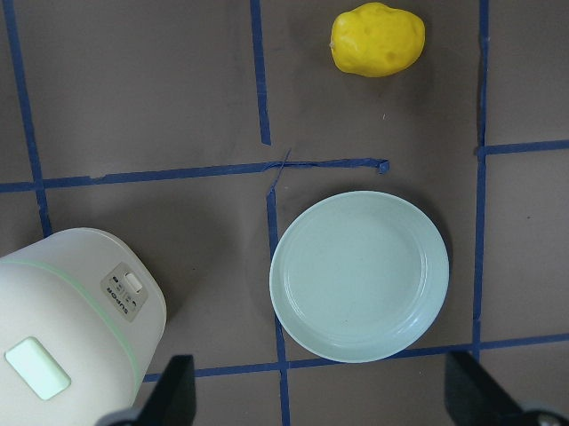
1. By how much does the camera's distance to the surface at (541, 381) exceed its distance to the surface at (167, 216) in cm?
About 6.9 cm.
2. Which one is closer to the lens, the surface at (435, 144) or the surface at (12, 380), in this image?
That would be the surface at (12, 380).
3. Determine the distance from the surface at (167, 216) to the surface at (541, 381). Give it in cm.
Straight line: 50.9 cm.
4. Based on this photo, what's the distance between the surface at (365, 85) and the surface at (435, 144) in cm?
Roughly 10.1 cm in a straight line.
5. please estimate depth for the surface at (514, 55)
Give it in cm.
Approximately 43.9 cm.
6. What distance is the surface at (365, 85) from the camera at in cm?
It's roughly 43.7 cm from the lens.
